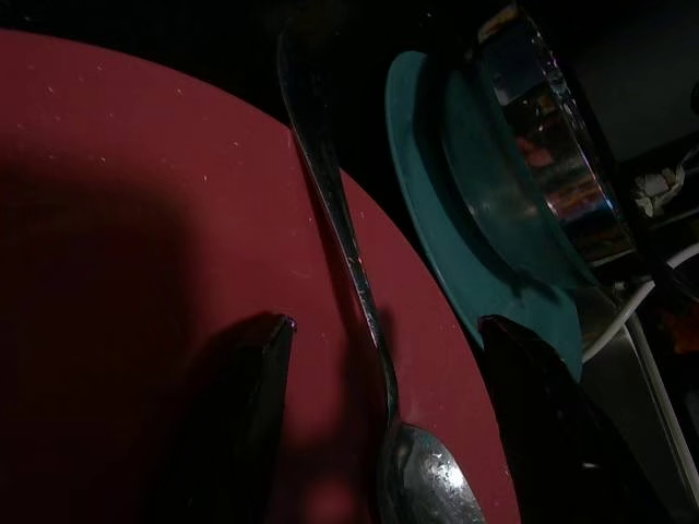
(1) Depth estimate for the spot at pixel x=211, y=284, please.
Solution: The spot at pixel x=211, y=284 lies at roughly 10.0 cm from the camera.
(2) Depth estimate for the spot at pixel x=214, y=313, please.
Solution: The spot at pixel x=214, y=313 lies at roughly 9.8 cm from the camera.
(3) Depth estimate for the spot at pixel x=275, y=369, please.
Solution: The spot at pixel x=275, y=369 lies at roughly 9.3 cm from the camera.
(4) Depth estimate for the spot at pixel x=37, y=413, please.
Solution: The spot at pixel x=37, y=413 lies at roughly 7.2 cm from the camera.
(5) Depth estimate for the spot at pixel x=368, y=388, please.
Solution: The spot at pixel x=368, y=388 lies at roughly 11.8 cm from the camera.
